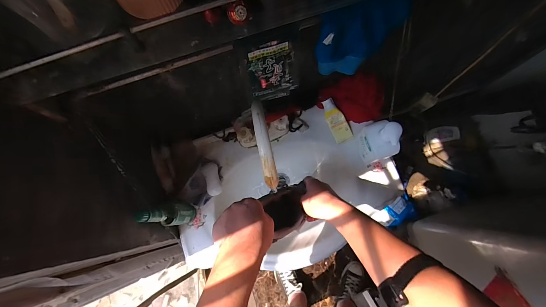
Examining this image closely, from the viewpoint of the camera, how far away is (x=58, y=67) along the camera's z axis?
0.22 meters

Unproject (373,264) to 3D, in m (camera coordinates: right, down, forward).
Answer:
(0.147, 0.162, 0.370)

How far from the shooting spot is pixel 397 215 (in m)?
1.19

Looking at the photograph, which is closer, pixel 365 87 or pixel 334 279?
pixel 365 87

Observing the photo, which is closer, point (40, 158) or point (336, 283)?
point (40, 158)

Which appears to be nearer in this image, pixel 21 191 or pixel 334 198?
pixel 21 191

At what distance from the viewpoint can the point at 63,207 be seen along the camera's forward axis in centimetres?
34.9

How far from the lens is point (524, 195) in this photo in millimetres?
941

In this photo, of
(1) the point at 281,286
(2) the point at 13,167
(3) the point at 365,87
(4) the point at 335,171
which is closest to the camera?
(2) the point at 13,167

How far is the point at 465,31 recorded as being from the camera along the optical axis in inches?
25.77

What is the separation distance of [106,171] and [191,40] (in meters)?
0.33

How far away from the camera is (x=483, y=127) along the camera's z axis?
3.775 ft

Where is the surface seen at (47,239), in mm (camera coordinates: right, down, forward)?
(-284, 108, 318)

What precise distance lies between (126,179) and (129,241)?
114 millimetres

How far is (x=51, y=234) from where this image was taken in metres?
0.32

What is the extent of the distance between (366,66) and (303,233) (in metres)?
0.46

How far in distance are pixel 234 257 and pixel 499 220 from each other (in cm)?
122.2

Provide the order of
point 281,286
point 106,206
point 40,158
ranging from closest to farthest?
1. point 40,158
2. point 106,206
3. point 281,286

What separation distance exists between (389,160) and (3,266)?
0.70 meters

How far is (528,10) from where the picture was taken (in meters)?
0.56

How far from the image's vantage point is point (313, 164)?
0.75 metres

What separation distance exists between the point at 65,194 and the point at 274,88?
0.34 m

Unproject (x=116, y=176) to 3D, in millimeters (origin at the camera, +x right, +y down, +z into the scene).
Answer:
(-282, 42, 454)
